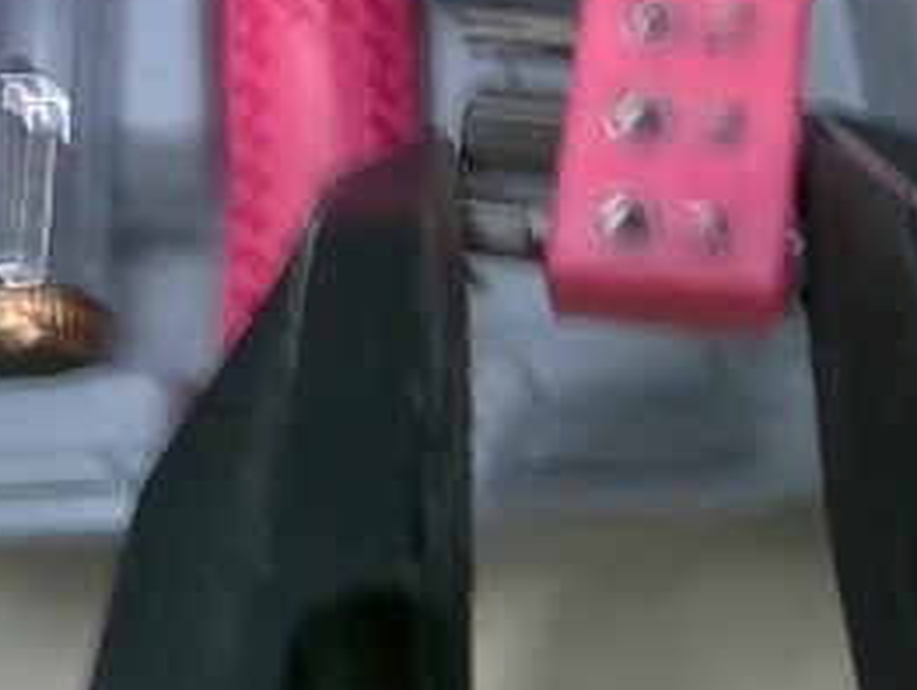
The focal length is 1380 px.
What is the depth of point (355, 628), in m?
0.059
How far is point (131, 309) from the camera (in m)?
0.138
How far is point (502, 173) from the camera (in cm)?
10.1
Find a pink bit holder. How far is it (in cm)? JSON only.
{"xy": [684, 12], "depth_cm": 9.7}
